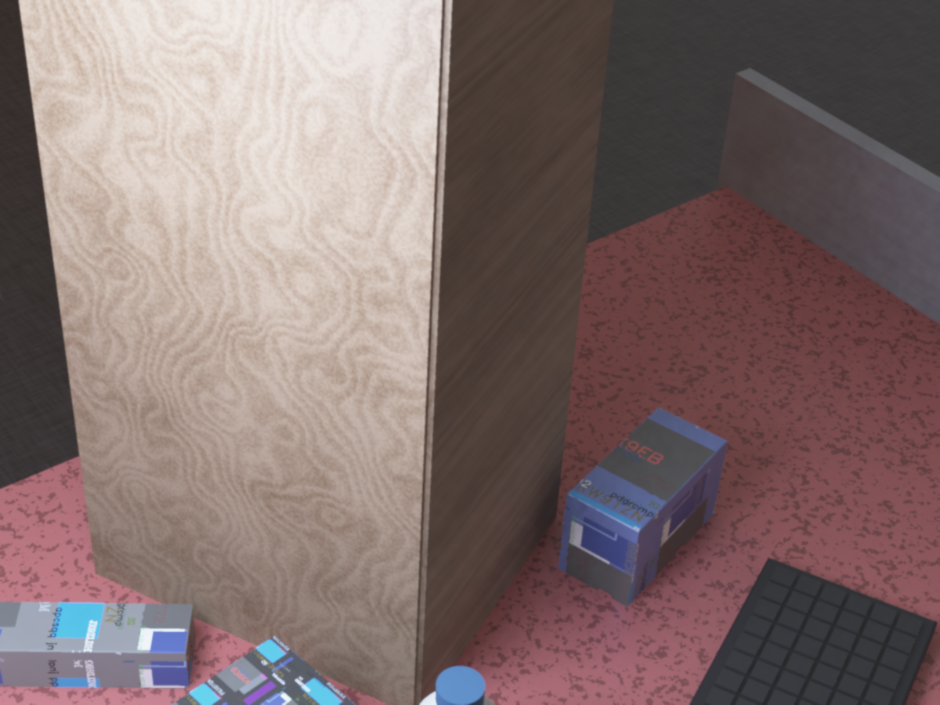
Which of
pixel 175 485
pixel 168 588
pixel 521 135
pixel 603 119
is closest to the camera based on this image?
pixel 521 135

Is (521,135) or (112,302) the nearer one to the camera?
(521,135)

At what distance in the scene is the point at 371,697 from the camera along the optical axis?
113.3cm

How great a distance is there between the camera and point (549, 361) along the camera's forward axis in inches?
44.51

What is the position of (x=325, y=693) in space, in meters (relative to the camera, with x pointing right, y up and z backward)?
(-0.091, -0.214, -1.036)

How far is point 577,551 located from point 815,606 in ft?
0.580

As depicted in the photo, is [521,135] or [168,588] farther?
[168,588]

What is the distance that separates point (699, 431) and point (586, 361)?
206 millimetres

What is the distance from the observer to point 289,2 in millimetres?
837

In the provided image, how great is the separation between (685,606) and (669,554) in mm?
45

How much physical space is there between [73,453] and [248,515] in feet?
3.917

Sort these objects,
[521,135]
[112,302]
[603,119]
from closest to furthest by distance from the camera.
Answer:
[521,135] < [112,302] < [603,119]

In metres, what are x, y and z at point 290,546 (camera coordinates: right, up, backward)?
(-0.118, -0.127, -1.083)

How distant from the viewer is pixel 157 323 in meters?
1.023

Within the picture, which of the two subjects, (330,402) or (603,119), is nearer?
(330,402)

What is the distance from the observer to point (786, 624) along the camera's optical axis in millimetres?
1181

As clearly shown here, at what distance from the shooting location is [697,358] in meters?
1.446

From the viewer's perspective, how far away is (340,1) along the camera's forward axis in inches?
32.34

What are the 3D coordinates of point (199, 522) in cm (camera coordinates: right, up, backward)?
(-18.3, -11.5, -111.6)

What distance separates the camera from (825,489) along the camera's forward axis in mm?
1320

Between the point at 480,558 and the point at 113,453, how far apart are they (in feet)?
0.854

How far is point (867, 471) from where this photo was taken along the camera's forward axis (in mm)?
1340

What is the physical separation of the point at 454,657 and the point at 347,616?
0.100 m
